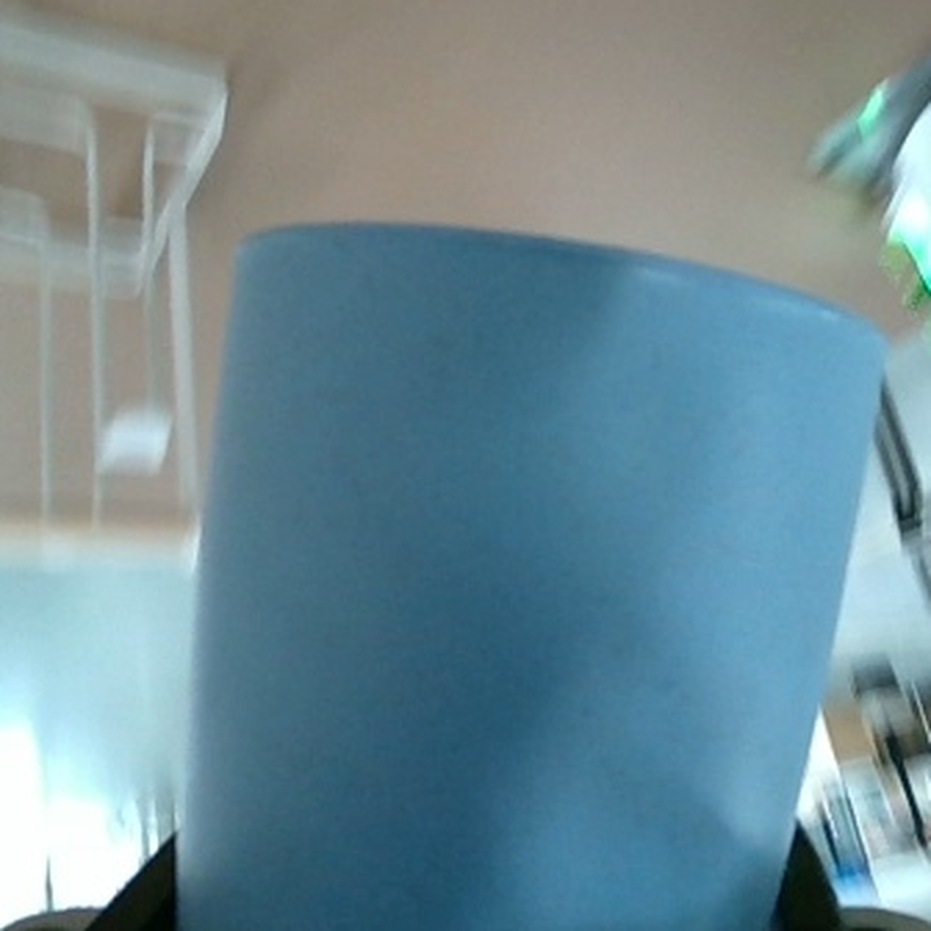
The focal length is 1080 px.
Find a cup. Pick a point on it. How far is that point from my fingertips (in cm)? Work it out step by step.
Where the fingertips would meet: pixel (498, 828), depth ≈ 16.4 cm
Cup: pixel (516, 658), depth ≈ 9.0 cm
Ahead = object depth - fingertip depth = 9.0 - 16.4 = -7.4 cm
Right of the fingertips ≈ 0.6 cm
Down from the fingertips ≈ -4.3 cm
Total distance = √(ahead² + right² + down²) = √((-7.4)² + 0.6² + (-4.3)²) = 8.6 cm
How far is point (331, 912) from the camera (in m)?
0.094
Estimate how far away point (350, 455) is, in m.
0.090
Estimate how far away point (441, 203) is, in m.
0.536
